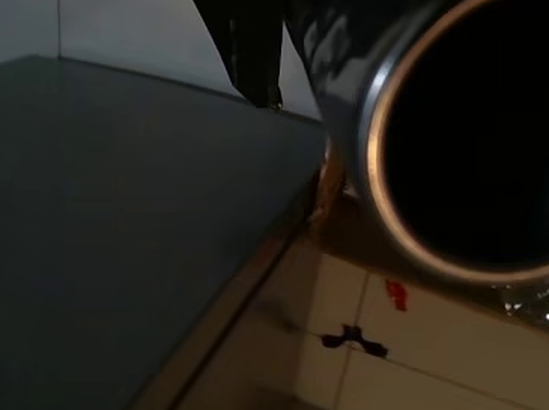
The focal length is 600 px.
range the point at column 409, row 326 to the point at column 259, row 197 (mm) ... 400
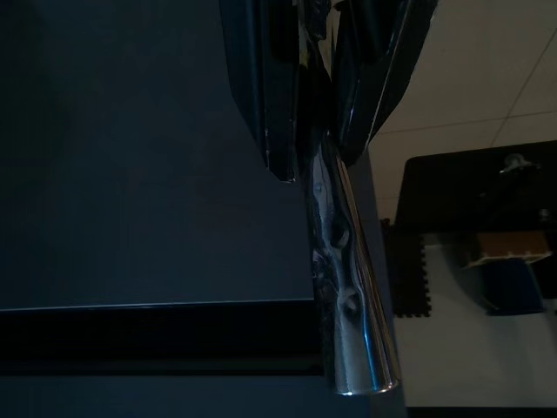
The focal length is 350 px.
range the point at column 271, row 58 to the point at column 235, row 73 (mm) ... 11
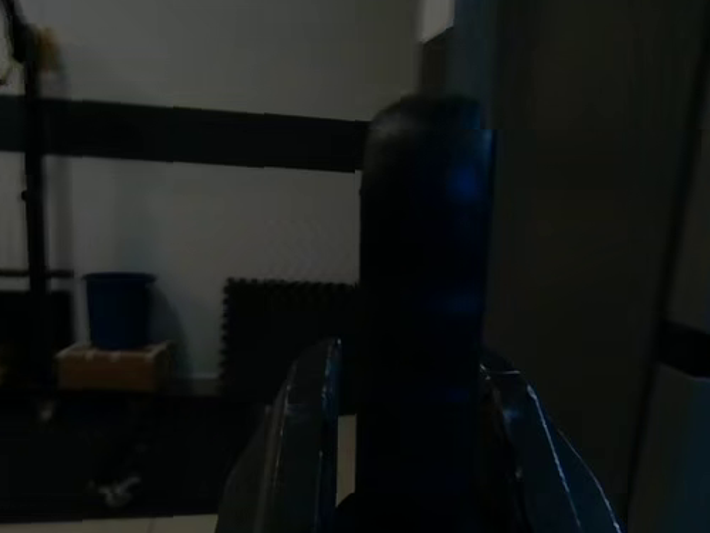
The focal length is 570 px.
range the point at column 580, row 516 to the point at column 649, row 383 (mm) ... 517
